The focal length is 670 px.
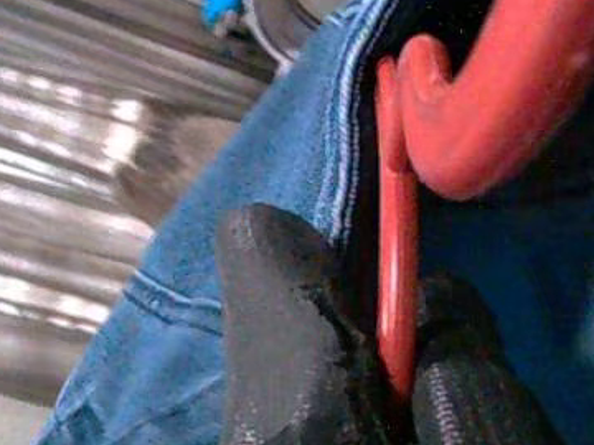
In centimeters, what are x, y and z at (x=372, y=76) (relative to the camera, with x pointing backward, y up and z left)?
(-10.1, 2.2, -1.2)

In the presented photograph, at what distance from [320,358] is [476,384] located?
0.052 feet

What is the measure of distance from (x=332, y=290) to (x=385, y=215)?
12 millimetres

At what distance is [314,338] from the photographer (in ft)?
0.21

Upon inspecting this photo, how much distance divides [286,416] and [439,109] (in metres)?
0.03

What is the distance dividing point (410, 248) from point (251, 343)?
0.02 m

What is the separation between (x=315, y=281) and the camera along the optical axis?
72 mm

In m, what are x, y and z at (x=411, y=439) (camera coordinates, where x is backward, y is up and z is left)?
(-0.067, -0.022, -0.012)

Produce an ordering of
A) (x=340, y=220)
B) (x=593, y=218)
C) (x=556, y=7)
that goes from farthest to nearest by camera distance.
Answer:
1. (x=593, y=218)
2. (x=340, y=220)
3. (x=556, y=7)

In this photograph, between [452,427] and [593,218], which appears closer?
[452,427]

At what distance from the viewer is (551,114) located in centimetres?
5.4

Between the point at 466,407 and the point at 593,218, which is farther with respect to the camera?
the point at 593,218

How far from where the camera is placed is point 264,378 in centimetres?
6.3

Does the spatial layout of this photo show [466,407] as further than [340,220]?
No

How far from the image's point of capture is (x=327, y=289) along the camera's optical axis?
0.07 meters

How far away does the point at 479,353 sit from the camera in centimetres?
6.9

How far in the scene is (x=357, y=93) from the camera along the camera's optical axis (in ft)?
0.33

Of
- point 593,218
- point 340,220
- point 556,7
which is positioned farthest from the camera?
point 593,218

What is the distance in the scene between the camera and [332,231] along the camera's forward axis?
98mm

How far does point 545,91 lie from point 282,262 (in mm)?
35

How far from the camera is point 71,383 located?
190 mm

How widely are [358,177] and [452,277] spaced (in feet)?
0.08

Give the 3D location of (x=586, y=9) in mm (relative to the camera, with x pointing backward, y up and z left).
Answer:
(-48, 16, -21)
